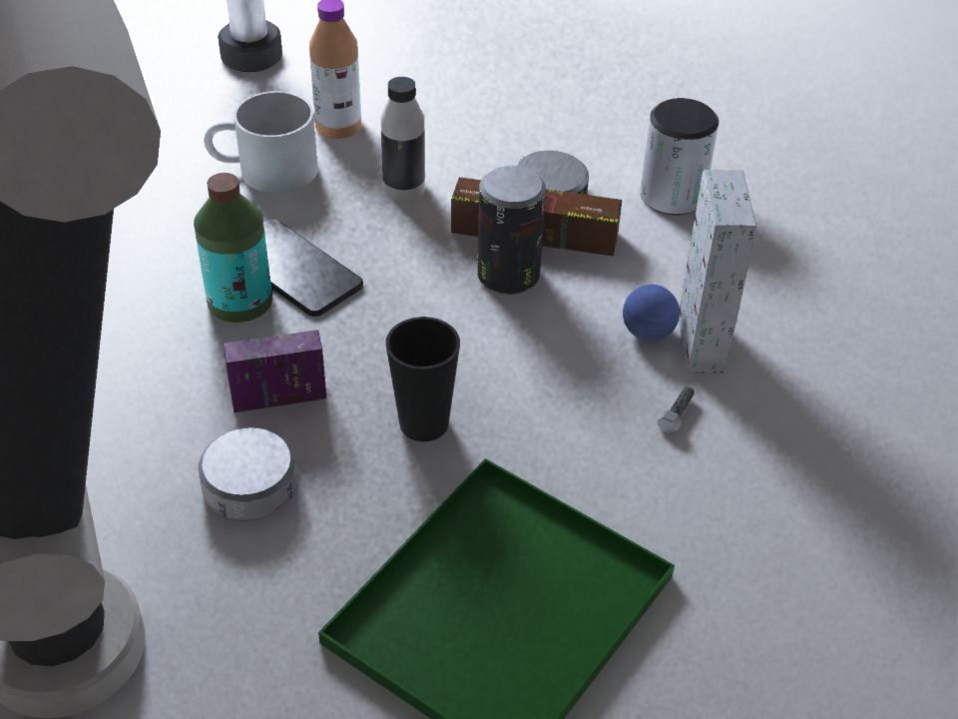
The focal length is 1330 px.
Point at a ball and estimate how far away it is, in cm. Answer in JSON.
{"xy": [651, 313], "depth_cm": 130.0}
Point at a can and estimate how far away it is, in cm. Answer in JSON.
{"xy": [510, 229], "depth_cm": 131.8}
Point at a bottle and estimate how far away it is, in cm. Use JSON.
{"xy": [334, 73], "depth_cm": 150.7}
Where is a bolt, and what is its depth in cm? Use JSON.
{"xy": [674, 414], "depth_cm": 124.4}
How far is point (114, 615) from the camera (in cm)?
105.8
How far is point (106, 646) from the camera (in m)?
1.038
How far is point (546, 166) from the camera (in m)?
1.483
